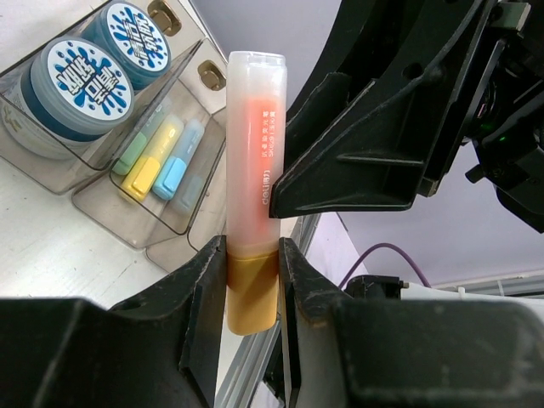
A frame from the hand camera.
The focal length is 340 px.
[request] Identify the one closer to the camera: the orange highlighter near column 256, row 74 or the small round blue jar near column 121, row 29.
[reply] The orange highlighter is closest.
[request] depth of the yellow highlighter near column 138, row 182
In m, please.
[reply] Looks like 0.300 m.
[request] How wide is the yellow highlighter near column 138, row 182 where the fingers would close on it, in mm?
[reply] Close to 22 mm.
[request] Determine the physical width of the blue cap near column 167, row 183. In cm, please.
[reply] Looks like 2.1 cm.
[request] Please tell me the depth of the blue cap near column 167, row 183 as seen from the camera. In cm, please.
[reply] Somewhere near 32.6 cm.
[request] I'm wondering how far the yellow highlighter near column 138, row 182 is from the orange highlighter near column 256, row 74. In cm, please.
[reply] Looks like 21.4 cm.
